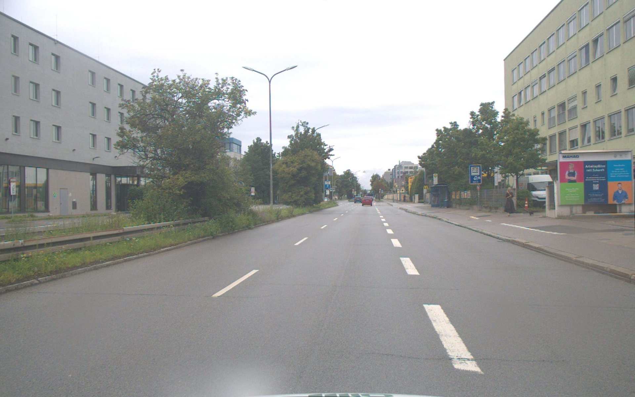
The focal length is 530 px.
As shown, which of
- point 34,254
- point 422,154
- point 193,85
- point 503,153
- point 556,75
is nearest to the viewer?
point 34,254

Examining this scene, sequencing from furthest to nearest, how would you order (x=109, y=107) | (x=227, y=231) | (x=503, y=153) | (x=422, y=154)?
(x=422, y=154), (x=109, y=107), (x=503, y=153), (x=227, y=231)

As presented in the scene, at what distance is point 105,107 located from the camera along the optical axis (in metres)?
58.2

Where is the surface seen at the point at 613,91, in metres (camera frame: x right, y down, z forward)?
(22.70, -7.70, 41.65)

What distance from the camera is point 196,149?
19998 mm

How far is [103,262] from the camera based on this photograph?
11277 millimetres

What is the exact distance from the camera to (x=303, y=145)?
53.5m

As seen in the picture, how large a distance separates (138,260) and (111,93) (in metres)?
52.3

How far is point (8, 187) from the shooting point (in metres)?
42.5

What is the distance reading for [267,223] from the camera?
2862 centimetres

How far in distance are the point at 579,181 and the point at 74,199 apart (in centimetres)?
4443

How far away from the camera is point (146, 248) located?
13.7 m

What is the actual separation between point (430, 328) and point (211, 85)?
54.5ft

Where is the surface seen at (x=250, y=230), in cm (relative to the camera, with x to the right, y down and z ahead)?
(-325, 150, 2406)

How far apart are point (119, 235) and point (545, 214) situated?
81.1 feet

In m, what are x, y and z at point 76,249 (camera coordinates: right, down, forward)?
(-5.38, 1.14, 11.67)

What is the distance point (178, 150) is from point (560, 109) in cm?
4522

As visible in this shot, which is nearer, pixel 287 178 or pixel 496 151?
pixel 496 151

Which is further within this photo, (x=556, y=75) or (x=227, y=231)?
(x=556, y=75)

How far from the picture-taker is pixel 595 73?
44526 millimetres

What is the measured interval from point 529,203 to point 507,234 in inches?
695

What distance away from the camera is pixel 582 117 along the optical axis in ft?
156

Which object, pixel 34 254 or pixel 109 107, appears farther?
pixel 109 107
